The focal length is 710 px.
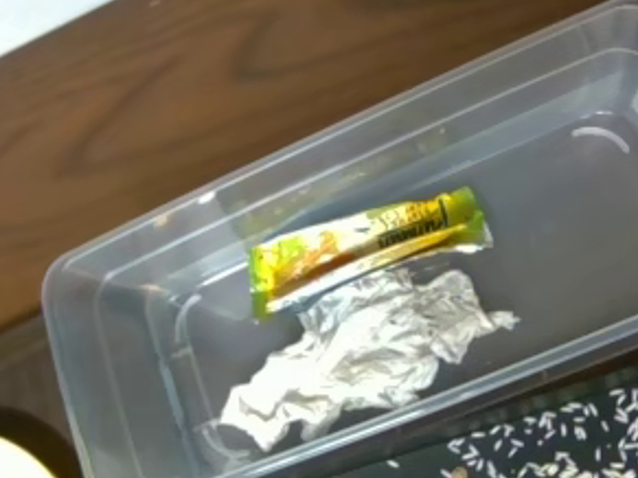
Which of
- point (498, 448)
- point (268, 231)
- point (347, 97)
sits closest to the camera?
point (498, 448)

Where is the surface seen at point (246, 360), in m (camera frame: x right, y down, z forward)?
(-0.042, 0.071, 0.412)

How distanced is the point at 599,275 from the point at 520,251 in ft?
0.140

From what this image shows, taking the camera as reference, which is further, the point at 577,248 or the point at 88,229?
the point at 88,229

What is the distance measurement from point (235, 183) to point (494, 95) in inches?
5.59

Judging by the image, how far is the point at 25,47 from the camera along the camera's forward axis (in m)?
0.529

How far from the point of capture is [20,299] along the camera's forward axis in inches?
18.92

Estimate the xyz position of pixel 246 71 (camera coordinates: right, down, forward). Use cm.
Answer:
(-4.6, -10.9, 46.9)

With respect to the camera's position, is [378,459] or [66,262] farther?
[378,459]

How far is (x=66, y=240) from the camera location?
1.576ft

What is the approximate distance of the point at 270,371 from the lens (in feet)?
1.265

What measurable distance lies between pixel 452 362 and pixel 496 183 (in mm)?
104

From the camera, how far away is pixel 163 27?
49.6 centimetres

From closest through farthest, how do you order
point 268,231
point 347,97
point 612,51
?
point 612,51, point 268,231, point 347,97

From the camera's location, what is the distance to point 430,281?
387 millimetres

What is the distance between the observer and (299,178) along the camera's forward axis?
0.392 metres

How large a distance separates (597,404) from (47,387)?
33.4 centimetres

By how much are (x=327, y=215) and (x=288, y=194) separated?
2.9cm

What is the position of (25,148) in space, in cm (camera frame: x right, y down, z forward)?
(-20.6, -6.4, 50.8)

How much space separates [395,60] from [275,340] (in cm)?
18.5

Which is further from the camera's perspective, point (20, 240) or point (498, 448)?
point (20, 240)

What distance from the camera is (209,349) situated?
42.2 centimetres

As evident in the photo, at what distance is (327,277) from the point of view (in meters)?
0.388
